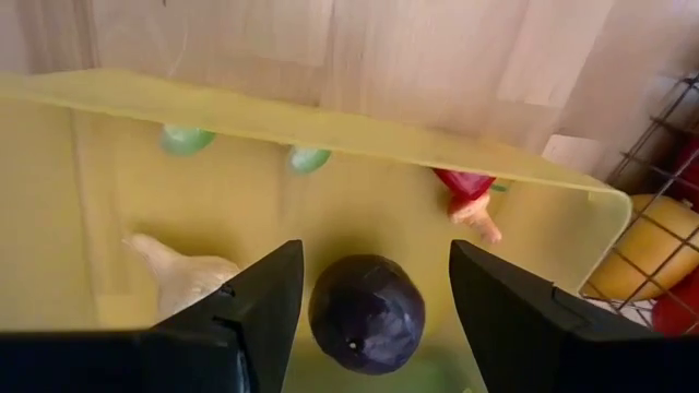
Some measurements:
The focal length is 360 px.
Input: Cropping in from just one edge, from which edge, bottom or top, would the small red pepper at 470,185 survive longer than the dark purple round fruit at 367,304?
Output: bottom
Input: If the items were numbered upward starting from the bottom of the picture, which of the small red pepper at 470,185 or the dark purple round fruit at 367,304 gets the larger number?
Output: the small red pepper
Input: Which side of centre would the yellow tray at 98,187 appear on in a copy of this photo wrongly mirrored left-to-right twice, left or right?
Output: left
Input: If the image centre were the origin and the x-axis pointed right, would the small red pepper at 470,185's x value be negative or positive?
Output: positive
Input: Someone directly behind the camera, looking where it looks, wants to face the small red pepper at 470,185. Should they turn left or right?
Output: right
